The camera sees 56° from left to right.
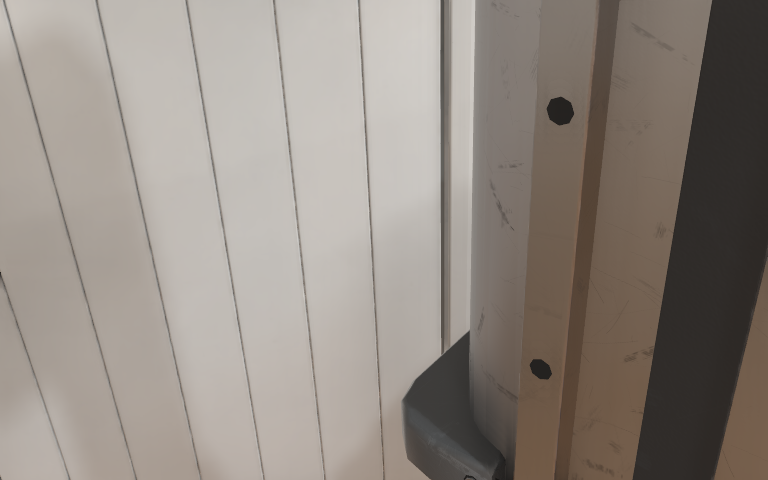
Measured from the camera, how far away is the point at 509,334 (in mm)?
177

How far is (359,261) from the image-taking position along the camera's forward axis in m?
1.01

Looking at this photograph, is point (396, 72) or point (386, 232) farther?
point (386, 232)

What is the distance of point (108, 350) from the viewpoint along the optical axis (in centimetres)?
102.3

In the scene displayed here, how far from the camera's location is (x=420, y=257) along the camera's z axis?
1017 mm

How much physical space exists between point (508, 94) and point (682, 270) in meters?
0.05

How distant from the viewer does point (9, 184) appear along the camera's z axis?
894mm

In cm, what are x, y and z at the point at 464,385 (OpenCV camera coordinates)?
(2.4, 4.4, 22.1)

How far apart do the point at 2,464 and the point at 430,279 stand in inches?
27.61

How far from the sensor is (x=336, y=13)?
0.85m

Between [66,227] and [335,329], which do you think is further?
[335,329]

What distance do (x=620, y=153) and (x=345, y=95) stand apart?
778mm

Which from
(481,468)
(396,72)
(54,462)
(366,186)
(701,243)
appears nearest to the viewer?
(701,243)

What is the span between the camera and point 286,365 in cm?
107.4

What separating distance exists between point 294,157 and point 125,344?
36.8 centimetres

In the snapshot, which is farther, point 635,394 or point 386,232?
point 386,232

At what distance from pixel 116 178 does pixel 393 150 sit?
34.9 centimetres

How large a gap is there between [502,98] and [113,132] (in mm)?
814

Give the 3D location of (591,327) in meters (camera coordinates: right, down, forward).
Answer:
(0.046, 0.019, 0.161)

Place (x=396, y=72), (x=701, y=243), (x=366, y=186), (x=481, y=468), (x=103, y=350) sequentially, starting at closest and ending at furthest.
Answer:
(x=701, y=243) → (x=481, y=468) → (x=396, y=72) → (x=366, y=186) → (x=103, y=350)

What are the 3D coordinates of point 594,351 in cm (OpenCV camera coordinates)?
(4.7, 2.5, 16.3)

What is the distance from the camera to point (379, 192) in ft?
3.16

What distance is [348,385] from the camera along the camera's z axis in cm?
110.6
